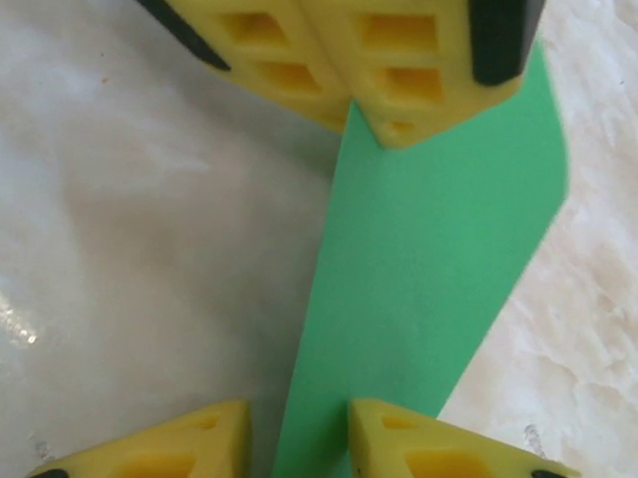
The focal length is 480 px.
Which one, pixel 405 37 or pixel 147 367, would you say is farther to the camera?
pixel 147 367

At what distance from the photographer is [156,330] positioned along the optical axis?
10.2cm

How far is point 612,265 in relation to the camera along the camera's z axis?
0.646ft

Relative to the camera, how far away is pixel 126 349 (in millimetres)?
98

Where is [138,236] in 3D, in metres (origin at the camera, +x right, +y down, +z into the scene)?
(-0.041, -0.001, 0.105)

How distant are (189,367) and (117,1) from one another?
9.3 centimetres

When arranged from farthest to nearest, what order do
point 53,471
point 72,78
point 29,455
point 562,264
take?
1. point 562,264
2. point 72,78
3. point 29,455
4. point 53,471

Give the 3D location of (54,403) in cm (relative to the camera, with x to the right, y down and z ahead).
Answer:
(-5.1, 3.2, 8.9)

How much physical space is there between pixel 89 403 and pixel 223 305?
3.5cm

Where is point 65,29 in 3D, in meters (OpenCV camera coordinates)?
(-0.060, -0.050, 0.109)

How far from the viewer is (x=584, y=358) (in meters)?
0.172

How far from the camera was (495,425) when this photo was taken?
142 mm

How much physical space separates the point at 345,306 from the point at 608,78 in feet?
0.719

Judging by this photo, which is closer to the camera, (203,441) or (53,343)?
(203,441)

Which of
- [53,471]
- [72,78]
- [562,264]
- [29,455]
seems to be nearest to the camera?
[53,471]

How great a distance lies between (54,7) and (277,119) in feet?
0.198

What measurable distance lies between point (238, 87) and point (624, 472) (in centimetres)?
18.1

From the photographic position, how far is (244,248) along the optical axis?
0.118m

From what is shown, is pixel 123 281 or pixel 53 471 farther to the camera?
pixel 123 281

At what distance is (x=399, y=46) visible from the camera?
7.1 cm

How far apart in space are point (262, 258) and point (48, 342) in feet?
0.167

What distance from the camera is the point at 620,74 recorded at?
24.8 cm

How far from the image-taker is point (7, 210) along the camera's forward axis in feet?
0.308
